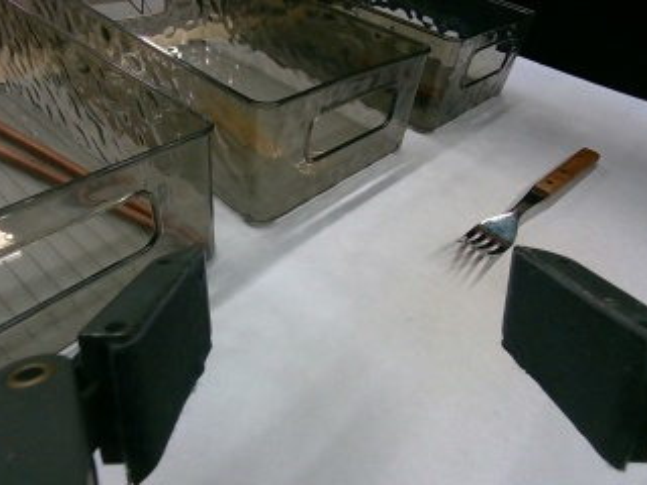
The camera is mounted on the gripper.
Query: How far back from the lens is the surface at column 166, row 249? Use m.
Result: around 0.197 metres
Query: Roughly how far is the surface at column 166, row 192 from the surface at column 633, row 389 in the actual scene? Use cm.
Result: around 16.4 centimetres
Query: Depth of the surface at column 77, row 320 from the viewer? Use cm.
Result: around 17.8 centimetres
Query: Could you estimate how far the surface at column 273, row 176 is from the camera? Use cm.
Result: around 23.3 centimetres
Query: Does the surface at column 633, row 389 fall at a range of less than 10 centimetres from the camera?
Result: yes
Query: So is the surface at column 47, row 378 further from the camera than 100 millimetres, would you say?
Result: no
